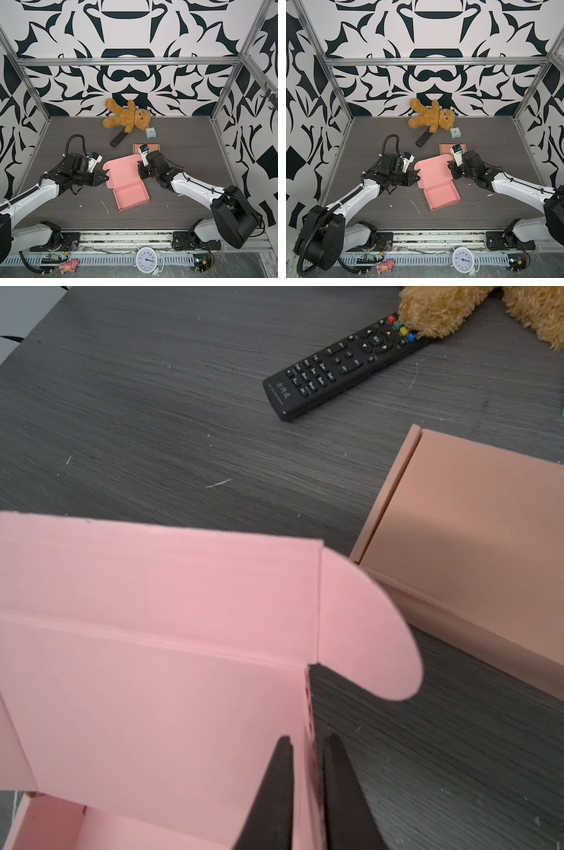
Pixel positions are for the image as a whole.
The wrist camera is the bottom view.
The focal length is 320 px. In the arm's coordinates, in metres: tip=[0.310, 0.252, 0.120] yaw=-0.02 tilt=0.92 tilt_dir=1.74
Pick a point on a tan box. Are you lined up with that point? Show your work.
Tan box: pixel (527, 588)
Spot straight below the gripper: (310, 750)
Offset right in the image ≈ 0.098 m
Offset up in the image ≈ 0.064 m
Image right, in the arm's axes = (cos(yaw), sin(yaw)) = (cos(-0.02), sin(-0.02)) = (1.000, -0.020)
Image up, in the arm's axes = (-sin(yaw), cos(yaw)) = (0.020, 1.000)
Move = offset right × image right + offset up × image up = 0.098 × (1.000, -0.020) + 0.064 × (0.020, 1.000) = (0.099, 0.062) m
Goal = tip + move = (0.310, 0.252) + (0.099, 0.062) = (0.409, 0.314) m
Length of the move = √(0.099² + 0.062²) = 0.117 m
Lined up (within 0.02 m)? 0.117 ≥ 0.02, so no
